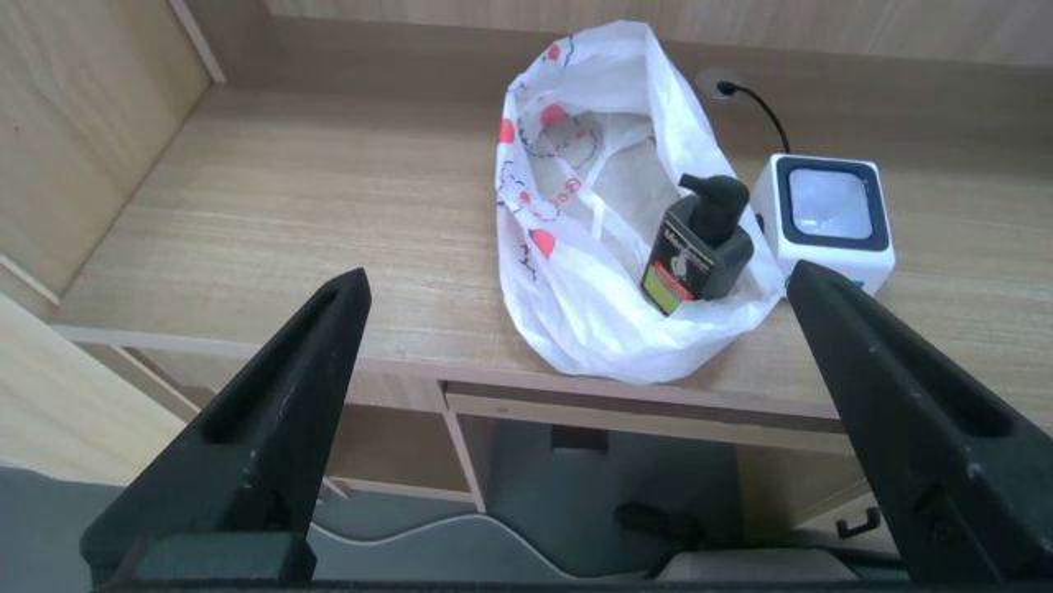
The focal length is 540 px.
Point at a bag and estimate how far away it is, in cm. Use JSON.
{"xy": [604, 134], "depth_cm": 55.9}
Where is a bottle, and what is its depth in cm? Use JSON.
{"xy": [703, 246], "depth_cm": 37.2}
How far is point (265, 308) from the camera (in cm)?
44.8
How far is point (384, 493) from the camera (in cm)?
103.9
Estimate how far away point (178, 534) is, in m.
0.065
